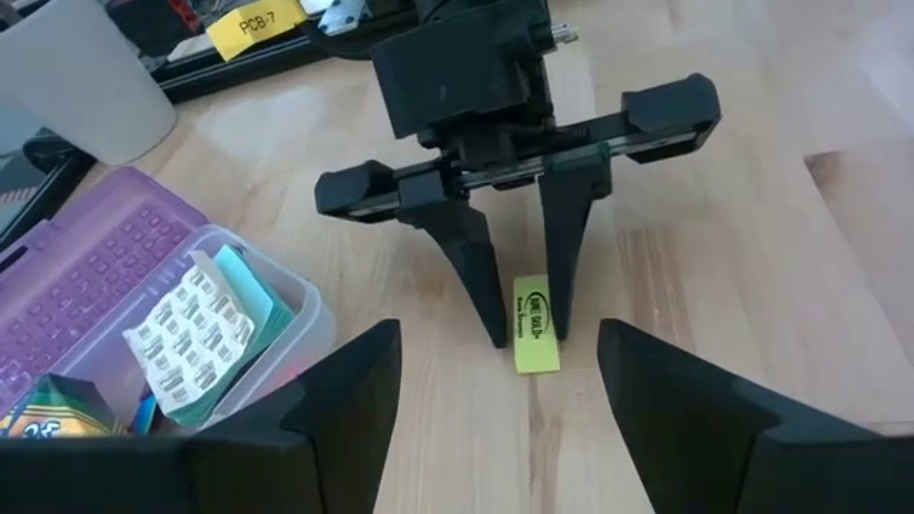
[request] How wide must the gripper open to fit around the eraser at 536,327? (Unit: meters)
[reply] 0.018 meters
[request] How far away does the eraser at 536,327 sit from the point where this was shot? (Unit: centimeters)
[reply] 22.2 centimeters
